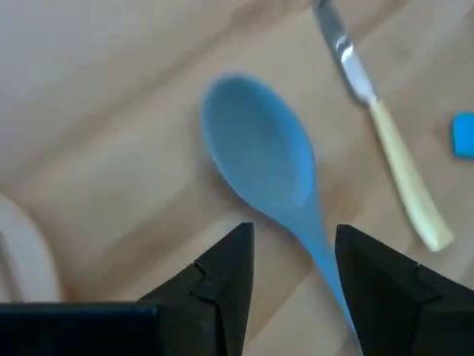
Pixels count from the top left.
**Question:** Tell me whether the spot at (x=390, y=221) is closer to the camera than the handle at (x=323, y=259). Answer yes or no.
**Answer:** No.

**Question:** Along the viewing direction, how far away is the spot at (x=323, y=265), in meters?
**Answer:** It's 0.174 meters away.

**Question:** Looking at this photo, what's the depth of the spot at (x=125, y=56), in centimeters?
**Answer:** Estimated at 18.5 centimeters.

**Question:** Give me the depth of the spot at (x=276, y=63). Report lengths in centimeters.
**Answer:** Around 21.0 centimeters.

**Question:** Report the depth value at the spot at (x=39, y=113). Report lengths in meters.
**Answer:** Somewhere near 0.168 meters.

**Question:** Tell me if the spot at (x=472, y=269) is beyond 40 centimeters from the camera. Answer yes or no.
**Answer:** No.

